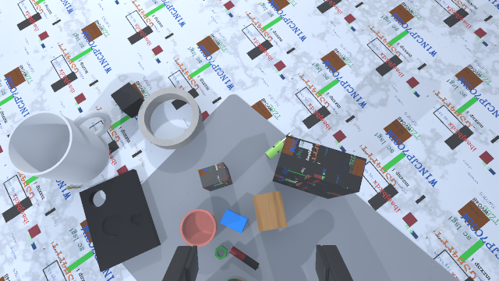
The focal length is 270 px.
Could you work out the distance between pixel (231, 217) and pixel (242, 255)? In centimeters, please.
6

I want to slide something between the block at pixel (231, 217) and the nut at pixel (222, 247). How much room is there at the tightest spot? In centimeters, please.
3

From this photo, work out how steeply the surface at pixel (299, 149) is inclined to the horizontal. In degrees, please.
0

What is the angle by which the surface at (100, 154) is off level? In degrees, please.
90

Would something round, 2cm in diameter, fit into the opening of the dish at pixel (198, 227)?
Yes.

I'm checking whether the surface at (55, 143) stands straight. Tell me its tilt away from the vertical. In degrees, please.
0

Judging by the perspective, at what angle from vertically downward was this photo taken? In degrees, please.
15

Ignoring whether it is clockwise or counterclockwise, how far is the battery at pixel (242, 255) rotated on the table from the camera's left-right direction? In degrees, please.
32

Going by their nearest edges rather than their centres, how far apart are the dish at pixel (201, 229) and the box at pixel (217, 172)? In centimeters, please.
3

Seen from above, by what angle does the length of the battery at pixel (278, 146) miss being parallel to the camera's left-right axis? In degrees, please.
40

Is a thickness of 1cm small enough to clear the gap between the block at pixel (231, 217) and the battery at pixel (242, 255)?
Yes.

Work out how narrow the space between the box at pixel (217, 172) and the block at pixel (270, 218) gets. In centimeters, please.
4

